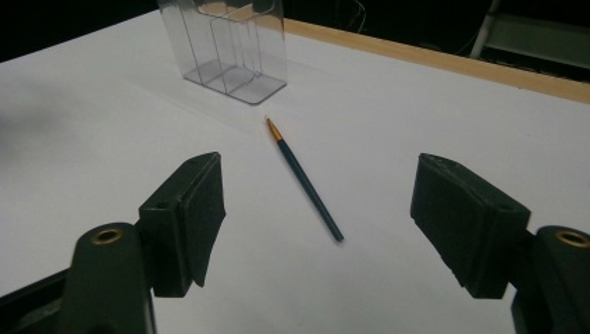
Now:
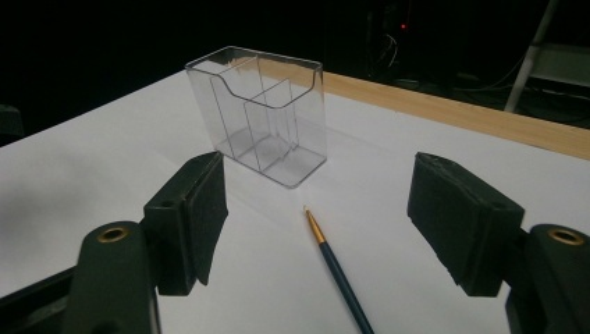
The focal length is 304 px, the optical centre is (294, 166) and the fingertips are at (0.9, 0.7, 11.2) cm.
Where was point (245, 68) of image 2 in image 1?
out of view
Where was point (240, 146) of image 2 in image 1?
[208, 74]
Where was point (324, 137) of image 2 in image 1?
[285, 67]
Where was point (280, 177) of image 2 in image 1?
[244, 97]
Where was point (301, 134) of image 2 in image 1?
[264, 65]
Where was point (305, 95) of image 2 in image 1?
[266, 16]
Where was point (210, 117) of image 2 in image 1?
[182, 52]
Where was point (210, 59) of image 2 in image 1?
out of view
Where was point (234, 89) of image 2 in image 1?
[200, 9]
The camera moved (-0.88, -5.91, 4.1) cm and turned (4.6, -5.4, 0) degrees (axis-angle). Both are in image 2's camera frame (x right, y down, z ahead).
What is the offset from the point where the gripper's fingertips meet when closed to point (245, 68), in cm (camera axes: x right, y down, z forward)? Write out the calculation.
Same point in image 1: out of view, so can't triangulate
Depth ≈ 31.3 cm
Right of the camera = (x − centre x) × depth / focal length = (245 − 294) × 31.3 / 304 = -5.0 cm
Down from the camera = (y − centre y) × depth / focal length = (68 − 166) × 31.3 / 304 = -10.1 cm
From the fingertips = (right, down, depth) − fingertips = (-5.0, -10.1, 31.3) − (0.9, 0.7, 11.2) = (-5.9, -10.8, 20.1) cm
Is that point where the fingertips would close? no
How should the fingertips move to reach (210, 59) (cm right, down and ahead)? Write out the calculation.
Same point in image 1: out of view, so can't triangulate
Depth ≈ 31.0 cm
Right of the camera ≈ -8.6 cm
Down from the camera ≈ -11.1 cm
From the fingertips = (right, down, depth) − fingertips = (-8.6, -11.1, 31.0) − (0.9, 0.7, 11.2) = (-9.5, -11.8, 19.8) cm
Is that point where the fingertips would close? no
